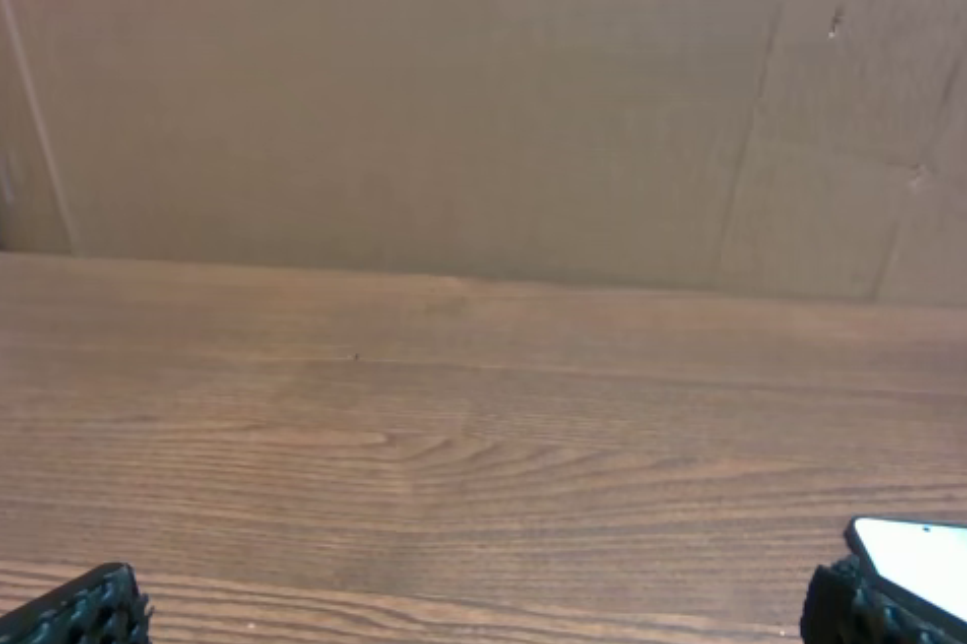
The phone located at (945, 567) is on the left or the right of the end effector?
right

What's the along-axis gap between the gripper tips and the phone located at (945, 567)? No need to be exact.
approximately 167 millimeters

